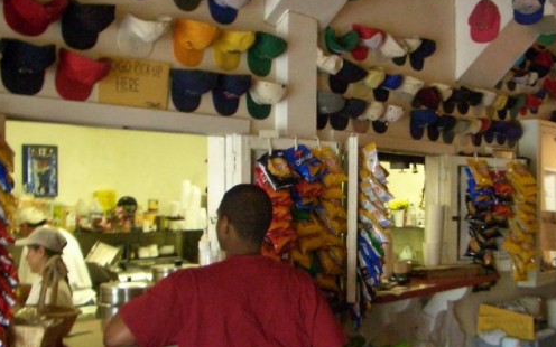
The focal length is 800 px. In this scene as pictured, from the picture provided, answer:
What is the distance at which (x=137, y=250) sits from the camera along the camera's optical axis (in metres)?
6.36

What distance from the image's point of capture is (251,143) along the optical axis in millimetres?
3592

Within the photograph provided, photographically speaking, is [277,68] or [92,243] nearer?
[277,68]

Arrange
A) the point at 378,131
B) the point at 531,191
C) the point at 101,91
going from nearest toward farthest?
the point at 101,91 → the point at 378,131 → the point at 531,191

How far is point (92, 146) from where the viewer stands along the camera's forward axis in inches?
257

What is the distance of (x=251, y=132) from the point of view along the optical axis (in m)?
3.75

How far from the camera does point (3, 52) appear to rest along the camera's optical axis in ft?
9.36

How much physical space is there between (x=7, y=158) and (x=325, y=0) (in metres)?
1.84

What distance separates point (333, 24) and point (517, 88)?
7.39 ft

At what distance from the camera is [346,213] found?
3.96 metres

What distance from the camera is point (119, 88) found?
10.6 ft

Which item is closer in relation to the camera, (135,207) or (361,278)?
(361,278)

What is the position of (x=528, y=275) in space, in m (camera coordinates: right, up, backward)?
(1.79, -0.73, -5.61)

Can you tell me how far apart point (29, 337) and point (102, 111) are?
945 millimetres

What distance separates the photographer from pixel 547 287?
635 cm

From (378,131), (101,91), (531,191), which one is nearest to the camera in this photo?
(101,91)

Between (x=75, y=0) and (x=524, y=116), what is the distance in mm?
4072

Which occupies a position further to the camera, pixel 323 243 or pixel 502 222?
pixel 502 222

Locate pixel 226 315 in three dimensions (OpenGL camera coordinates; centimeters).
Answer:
(-15, -41, -232)

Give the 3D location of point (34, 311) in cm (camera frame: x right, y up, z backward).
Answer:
(-84, -48, -284)

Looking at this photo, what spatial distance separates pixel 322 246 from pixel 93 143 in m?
3.27

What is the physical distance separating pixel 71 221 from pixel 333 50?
2.84 m

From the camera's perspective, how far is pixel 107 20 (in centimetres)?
309
